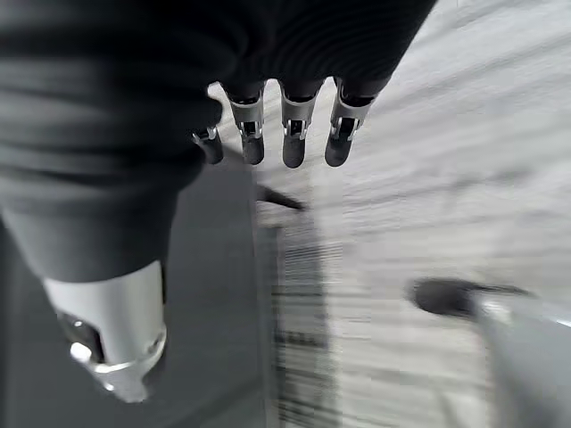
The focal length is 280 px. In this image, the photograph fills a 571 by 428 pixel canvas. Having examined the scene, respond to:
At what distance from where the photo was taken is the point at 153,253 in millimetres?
72

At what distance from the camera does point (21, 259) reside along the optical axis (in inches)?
10.05

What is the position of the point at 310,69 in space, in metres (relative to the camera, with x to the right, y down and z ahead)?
(0.010, -0.042, 0.075)

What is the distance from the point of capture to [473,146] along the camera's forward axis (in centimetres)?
56.6

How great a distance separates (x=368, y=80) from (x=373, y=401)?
705 millimetres

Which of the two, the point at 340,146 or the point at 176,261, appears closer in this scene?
the point at 340,146

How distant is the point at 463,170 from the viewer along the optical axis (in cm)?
57.1

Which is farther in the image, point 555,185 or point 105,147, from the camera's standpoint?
point 555,185

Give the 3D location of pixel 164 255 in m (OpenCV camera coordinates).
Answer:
(-0.029, 0.008, 0.078)

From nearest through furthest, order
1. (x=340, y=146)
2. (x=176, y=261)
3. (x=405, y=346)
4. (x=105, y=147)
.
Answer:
(x=105, y=147)
(x=340, y=146)
(x=176, y=261)
(x=405, y=346)

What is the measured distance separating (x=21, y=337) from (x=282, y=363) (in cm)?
63.0

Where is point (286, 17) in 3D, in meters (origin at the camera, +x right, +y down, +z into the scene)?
(0.003, -0.044, 0.059)

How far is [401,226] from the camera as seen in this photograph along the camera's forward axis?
62.4 centimetres

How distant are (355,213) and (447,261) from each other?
0.710ft

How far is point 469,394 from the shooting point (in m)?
0.522

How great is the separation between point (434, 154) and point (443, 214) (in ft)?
0.426

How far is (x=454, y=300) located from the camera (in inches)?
21.14

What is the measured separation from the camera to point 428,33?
24.91 inches

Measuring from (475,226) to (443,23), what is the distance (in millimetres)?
449

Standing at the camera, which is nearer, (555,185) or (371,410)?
(555,185)

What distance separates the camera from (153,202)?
0.214 ft

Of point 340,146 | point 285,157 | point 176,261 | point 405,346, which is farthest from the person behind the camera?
point 405,346

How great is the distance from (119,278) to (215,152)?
10.6 cm
